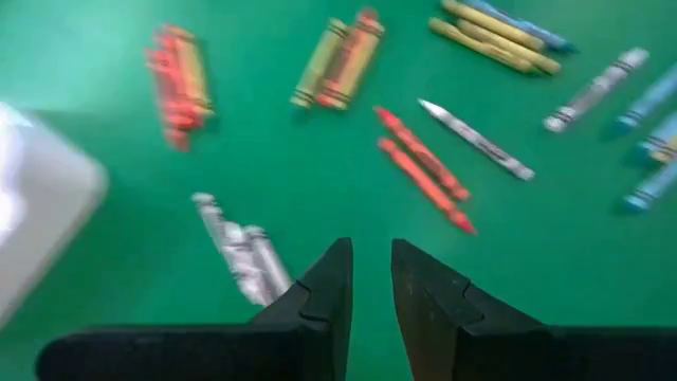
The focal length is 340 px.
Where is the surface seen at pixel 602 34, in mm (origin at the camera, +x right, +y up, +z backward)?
(203, 124, -264)

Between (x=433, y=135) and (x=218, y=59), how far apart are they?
18.6 cm

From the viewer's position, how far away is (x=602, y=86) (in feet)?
0.826

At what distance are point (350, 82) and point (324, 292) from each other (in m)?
0.224

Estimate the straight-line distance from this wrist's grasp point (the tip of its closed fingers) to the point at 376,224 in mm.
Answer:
143

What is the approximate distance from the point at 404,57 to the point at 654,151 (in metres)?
0.192

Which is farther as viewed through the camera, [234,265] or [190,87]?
[190,87]

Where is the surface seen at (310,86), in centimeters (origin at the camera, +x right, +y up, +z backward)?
(-2.4, 8.4, -26.9)

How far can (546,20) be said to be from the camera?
269mm

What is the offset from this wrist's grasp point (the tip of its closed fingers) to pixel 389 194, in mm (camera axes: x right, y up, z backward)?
(26, 19, -145)

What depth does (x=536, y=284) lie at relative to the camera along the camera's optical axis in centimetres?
23.7

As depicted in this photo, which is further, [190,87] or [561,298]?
[190,87]

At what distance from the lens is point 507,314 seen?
0.201ft

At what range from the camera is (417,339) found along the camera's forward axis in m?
0.081

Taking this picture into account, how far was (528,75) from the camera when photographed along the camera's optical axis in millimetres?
263

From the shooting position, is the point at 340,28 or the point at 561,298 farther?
the point at 340,28

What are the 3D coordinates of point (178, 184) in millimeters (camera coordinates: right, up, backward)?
(-128, 7, -268)

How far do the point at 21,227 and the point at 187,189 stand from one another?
0.103 metres

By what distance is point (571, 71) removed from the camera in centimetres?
26.1

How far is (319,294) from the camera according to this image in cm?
6.8

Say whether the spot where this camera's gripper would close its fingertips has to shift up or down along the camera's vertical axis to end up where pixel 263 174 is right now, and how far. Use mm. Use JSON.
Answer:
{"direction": "up", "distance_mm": 34}

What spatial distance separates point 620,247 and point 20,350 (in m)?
0.443

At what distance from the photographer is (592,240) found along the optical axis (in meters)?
0.240

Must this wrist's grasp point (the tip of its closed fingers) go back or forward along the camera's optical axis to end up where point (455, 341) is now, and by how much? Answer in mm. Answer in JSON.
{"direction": "back", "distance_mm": 50}

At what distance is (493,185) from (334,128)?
0.126m
